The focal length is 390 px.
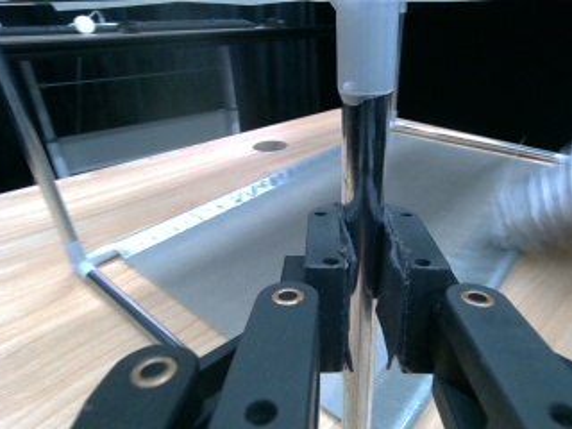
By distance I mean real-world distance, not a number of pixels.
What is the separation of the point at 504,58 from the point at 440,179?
0.68m

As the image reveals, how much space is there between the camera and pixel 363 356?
0.344 feet

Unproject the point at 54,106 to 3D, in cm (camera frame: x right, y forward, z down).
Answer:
(-86.4, 153.9, -40.6)

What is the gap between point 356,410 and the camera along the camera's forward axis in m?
0.11

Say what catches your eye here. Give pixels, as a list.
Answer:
- corner post (363,142)

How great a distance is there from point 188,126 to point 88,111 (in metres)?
0.40

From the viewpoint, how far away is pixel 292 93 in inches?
92.07

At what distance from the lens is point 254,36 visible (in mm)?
1363

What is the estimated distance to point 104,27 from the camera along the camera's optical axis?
1.28m

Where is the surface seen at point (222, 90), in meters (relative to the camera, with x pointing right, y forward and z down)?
(-0.290, 1.845, -0.579)

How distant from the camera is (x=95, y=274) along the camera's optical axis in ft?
1.02

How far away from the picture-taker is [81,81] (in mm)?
1628

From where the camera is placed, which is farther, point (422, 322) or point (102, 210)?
point (102, 210)

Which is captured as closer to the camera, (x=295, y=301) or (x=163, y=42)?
(x=295, y=301)

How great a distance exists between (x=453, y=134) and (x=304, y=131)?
23.3 centimetres

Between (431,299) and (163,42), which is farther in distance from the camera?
(163,42)

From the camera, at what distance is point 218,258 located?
323mm
